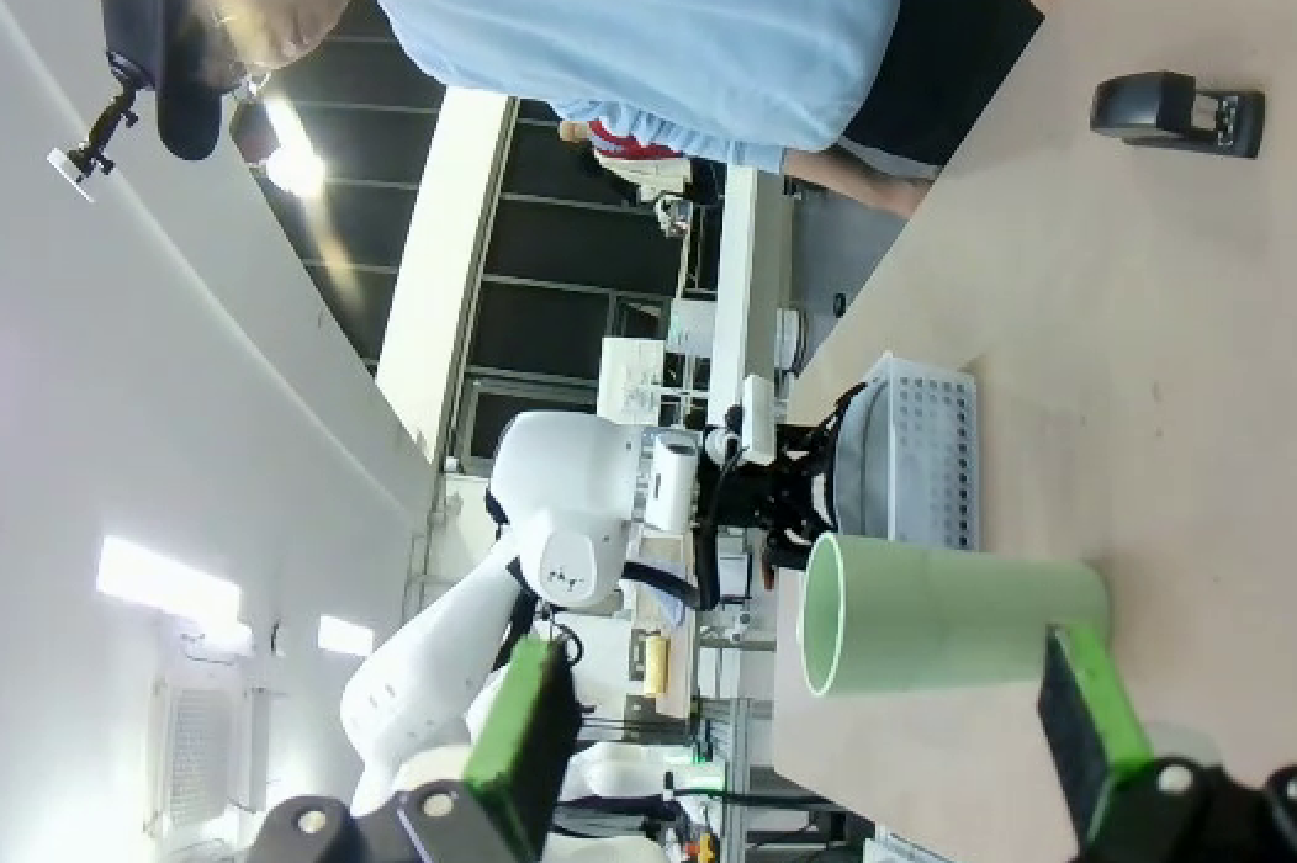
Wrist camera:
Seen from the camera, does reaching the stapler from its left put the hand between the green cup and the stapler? Yes
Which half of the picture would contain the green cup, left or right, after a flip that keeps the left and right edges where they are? Right
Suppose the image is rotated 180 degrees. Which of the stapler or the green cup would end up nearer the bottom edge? The stapler
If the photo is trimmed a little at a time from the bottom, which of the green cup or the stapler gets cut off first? The green cup
